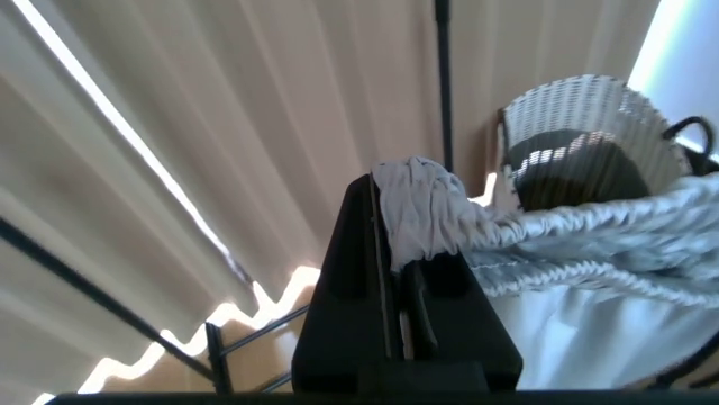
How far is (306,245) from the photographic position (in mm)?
1081

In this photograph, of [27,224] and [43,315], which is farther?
[43,315]

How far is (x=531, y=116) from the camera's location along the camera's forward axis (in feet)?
2.96

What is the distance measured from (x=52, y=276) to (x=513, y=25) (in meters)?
1.20

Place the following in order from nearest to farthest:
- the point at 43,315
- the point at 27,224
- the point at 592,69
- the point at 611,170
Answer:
the point at 27,224, the point at 43,315, the point at 611,170, the point at 592,69

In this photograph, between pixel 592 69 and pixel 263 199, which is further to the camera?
pixel 592 69

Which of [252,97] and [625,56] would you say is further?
[625,56]

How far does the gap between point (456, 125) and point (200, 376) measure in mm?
1016

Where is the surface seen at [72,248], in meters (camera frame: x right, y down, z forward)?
(-0.589, 0.093, 0.755)

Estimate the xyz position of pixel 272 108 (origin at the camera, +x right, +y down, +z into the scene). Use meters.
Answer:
(-0.177, -0.200, 0.775)

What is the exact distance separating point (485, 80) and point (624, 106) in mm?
325

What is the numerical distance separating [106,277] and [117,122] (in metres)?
0.39

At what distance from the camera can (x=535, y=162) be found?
1.00 m

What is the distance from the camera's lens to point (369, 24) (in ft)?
2.43

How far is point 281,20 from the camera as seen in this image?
667mm

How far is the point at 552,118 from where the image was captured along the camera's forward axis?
93.1 cm

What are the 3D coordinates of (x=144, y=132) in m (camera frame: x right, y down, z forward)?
(-0.397, -0.133, 0.683)

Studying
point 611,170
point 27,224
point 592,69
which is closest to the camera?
point 27,224

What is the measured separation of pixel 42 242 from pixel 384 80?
77.8 cm

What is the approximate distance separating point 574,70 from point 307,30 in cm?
81.9

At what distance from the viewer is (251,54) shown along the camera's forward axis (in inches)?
27.10

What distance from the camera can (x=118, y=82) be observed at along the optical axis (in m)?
0.61

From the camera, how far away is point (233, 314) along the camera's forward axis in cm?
114.6
